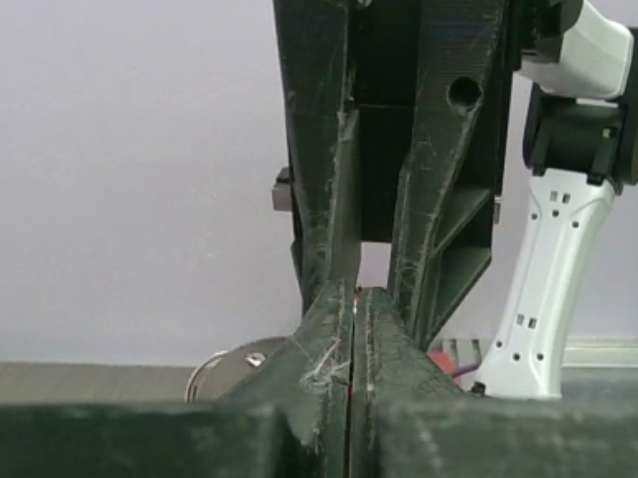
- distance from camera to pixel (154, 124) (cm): 78.8
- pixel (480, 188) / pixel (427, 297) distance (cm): 4.8
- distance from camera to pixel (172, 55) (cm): 75.2
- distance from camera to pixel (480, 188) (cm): 20.0
